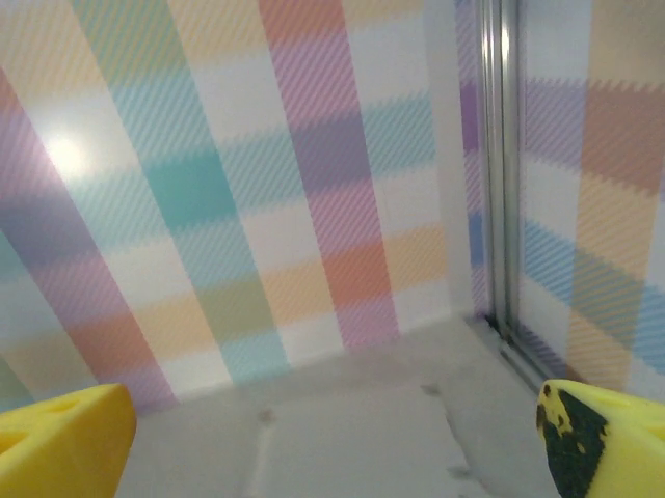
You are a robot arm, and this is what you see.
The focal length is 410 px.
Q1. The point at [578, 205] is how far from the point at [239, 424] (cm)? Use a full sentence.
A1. As the crow flies, the point at [239, 424] to the point at [578, 205] is 49.4 cm.

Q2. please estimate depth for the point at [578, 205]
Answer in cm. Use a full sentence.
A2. The camera is separated from the point at [578, 205] by 44.2 cm.

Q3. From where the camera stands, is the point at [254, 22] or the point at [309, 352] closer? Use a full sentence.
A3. Of the point at [254, 22] and the point at [309, 352], the shallower in depth is the point at [254, 22].

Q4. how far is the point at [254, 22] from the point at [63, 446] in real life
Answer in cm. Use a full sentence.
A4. A string stretched from the point at [63, 446] to the point at [254, 22] would measure 46.0 cm.

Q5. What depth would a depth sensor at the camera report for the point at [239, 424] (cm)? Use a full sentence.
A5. Seen from the camera, the point at [239, 424] lies at a depth of 54.4 cm.

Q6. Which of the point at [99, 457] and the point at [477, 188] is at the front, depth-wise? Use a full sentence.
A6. For the point at [99, 457] versus the point at [477, 188], closer to the camera is the point at [99, 457].

